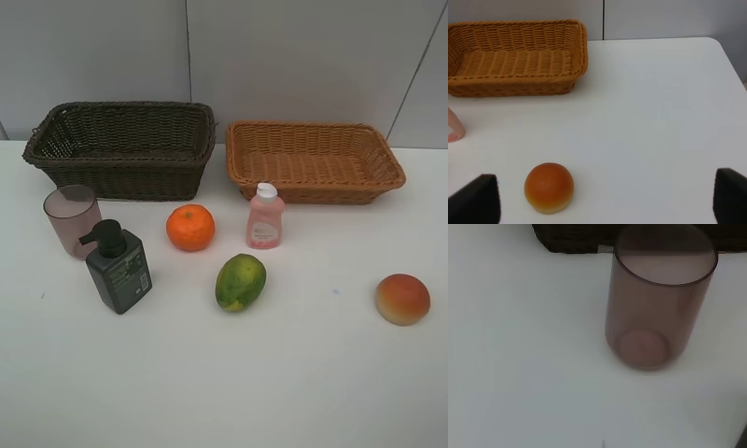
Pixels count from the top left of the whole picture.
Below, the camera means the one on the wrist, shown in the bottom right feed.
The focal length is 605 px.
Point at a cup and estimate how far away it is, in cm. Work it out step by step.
Location: (658, 294)
Opposite edges: (610, 276), (700, 310)
Apparent size = sqrt((700 - 610)^2 + (310 - 276)^2) = 96 px
Actual size: about 6.5 cm
Depth = focal length * actual size / apparent size = 605 * 6.5 / 96 = 41.0 cm
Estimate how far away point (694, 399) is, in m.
0.448
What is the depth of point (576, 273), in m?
0.519
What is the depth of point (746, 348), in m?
0.481
